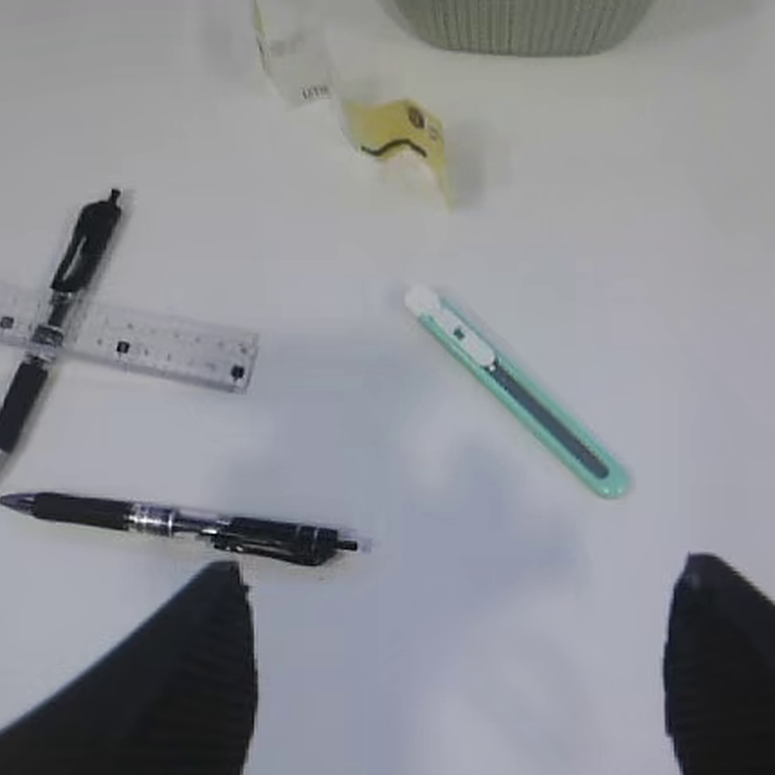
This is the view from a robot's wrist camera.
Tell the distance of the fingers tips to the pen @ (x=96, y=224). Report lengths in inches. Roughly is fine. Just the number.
14
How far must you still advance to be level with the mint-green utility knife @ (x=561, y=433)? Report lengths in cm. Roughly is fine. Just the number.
23
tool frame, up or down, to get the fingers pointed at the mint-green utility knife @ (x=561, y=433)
down
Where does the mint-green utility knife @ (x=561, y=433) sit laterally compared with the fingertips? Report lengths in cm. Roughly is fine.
5 right
